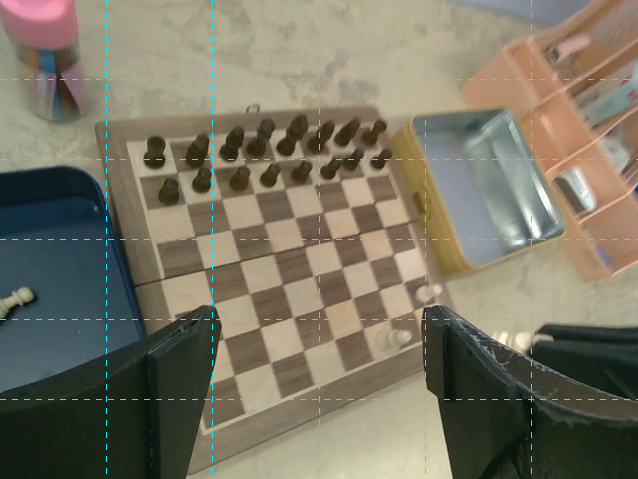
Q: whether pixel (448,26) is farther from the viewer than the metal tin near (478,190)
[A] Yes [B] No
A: [A] Yes
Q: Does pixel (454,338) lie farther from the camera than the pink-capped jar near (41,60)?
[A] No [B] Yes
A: [A] No
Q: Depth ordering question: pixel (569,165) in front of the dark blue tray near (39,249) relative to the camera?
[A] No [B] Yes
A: [A] No
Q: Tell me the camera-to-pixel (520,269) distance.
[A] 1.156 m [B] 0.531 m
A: [B] 0.531 m
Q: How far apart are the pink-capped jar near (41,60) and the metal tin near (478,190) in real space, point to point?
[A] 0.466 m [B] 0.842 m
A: [A] 0.466 m
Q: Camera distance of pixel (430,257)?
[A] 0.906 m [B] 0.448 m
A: [B] 0.448 m
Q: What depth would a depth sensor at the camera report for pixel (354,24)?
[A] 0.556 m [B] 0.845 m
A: [A] 0.556 m
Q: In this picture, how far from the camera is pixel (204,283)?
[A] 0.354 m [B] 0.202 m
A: [A] 0.354 m
